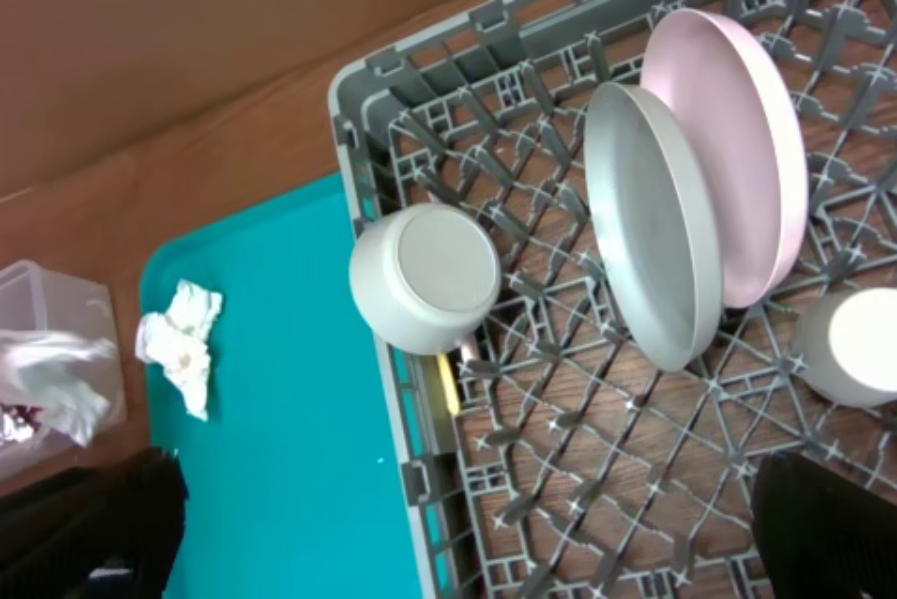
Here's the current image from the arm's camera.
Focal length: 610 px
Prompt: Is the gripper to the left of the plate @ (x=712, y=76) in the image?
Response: Yes

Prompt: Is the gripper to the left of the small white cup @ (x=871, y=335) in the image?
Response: Yes

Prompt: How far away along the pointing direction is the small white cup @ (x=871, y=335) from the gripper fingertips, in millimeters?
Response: 215 mm forward.

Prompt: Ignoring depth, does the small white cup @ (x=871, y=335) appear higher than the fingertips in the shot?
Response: Yes.

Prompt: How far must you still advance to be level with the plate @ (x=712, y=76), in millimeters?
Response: 313 mm forward.

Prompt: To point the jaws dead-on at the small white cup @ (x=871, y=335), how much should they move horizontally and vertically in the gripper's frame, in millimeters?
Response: 221 mm right, 106 mm down.

